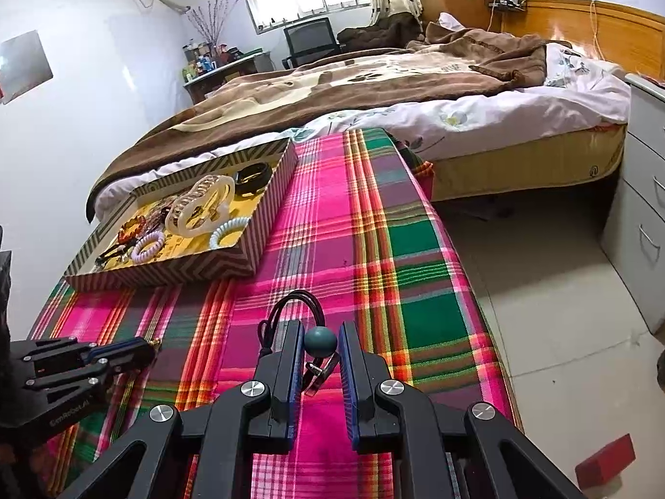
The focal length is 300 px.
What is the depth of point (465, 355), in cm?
14.8
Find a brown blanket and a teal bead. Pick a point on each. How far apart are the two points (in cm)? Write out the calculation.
Brown blanket: pixel (454, 65), depth: about 96.6 cm
Teal bead: pixel (319, 340), depth: about 11.2 cm
Difference in the image plane: about 100.6 cm
Depth difference = 96.6 - 11.2 = 85.4 cm
Straight-line distance = sqrt(difference in the image plane^2 + depth difference^2) = sqrt(100.6^2 + 85.4^2) = 132.0 cm
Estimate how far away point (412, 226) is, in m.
0.239
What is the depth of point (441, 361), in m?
0.150
